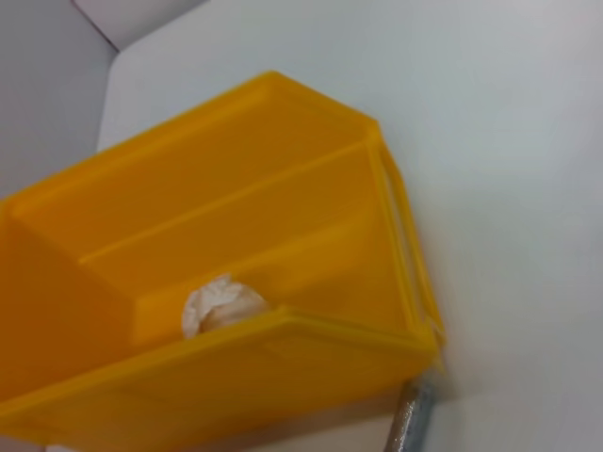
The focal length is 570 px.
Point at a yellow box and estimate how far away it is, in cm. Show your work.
Location: (270, 185)
Edge pixels: (150, 130), (236, 431)
Size in pixels = sqrt((236 - 150)^2 + (431 - 130)^2) = 313 px
True size ≈ 17.0 cm
Depth = focal length * true size / size in pixels = 570 * 17.0 / 313 = 31.0 cm
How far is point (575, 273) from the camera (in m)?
0.285
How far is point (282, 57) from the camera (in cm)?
50.5
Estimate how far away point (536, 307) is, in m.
0.285
